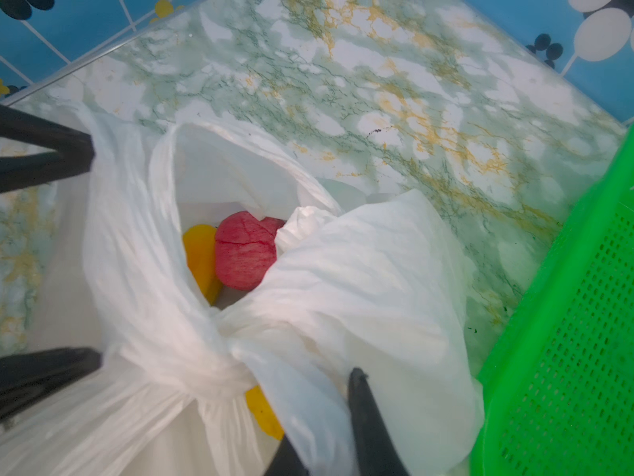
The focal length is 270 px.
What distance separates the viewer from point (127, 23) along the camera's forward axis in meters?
0.429

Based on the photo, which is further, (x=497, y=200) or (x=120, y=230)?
(x=497, y=200)

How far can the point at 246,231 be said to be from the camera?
8.88 inches

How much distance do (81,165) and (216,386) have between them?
11.2 cm

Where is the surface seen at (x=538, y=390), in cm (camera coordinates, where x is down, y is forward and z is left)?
(13.3, 23.8, -20.6)

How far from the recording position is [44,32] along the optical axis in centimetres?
38.6

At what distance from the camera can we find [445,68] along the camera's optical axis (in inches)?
13.62

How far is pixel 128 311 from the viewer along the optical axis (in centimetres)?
9.0

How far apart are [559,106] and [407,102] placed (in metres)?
0.199

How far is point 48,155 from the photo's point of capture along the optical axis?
12.3 centimetres

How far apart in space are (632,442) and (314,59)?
19.96 inches

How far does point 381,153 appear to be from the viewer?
1.030 feet

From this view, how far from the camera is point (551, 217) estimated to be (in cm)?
28.4

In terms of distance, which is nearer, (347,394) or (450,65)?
(347,394)

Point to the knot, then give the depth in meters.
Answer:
(220,358), 0.084 meters

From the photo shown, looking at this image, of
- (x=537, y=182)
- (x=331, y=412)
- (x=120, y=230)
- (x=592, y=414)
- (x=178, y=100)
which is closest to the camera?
(x=331, y=412)

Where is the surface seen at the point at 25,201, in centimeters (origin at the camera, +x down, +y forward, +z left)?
(-3.8, 31.4, 32.0)

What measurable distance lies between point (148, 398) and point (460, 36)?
19.40 inches
